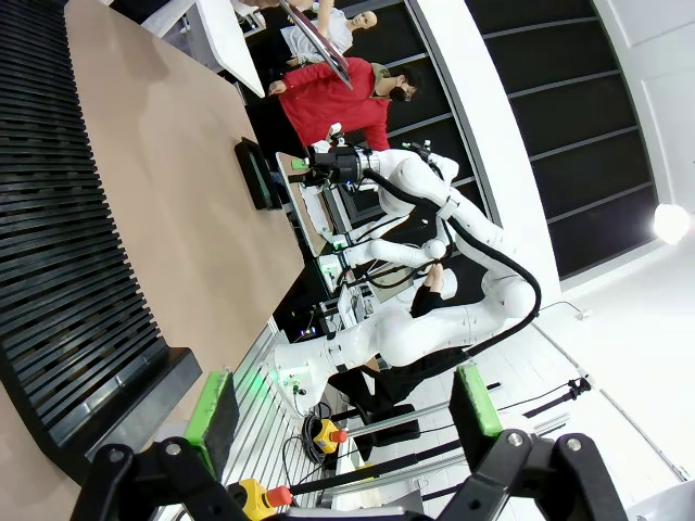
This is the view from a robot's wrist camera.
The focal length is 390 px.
point (624, 338) vs point (526, 39) nearer = Point (624, 338).
distance between point (422, 20) and point (538, 365) = 4.4 meters.
range point (624, 338) to point (578, 37) = 4.0 meters.
nearer to lens (point (538, 365) / point (624, 445)) = Point (624, 445).
nearer to lens (point (578, 37) / point (126, 383)) = Point (126, 383).
point (422, 20) camera range = 4.3 meters.
